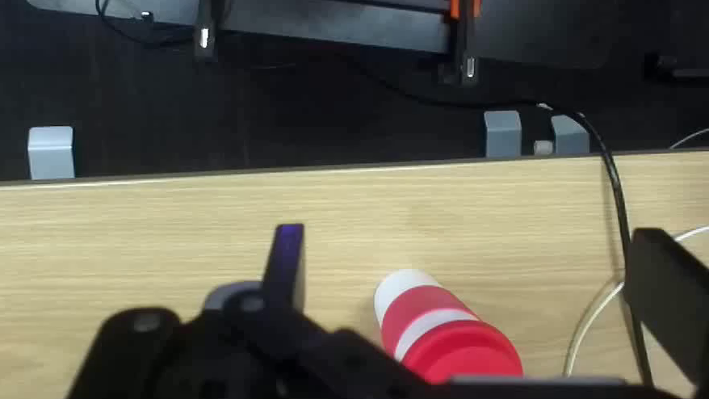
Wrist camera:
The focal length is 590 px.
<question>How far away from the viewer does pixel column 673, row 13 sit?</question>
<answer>The depth is 144.3 cm.</answer>
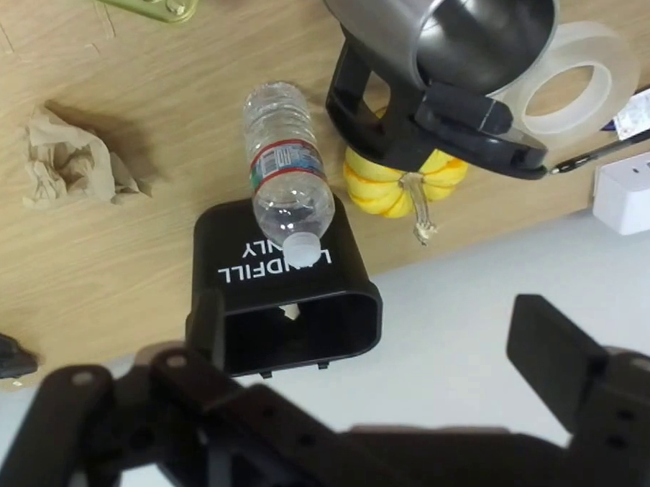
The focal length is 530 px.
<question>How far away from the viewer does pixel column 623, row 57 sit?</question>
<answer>The depth is 53.4 cm.</answer>
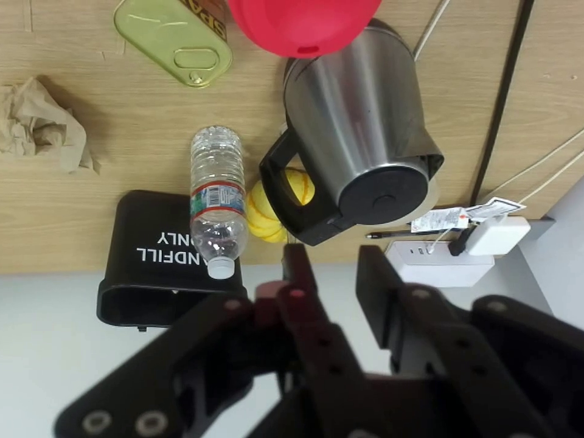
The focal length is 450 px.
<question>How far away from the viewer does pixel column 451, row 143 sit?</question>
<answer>The depth is 65.1 cm.</answer>
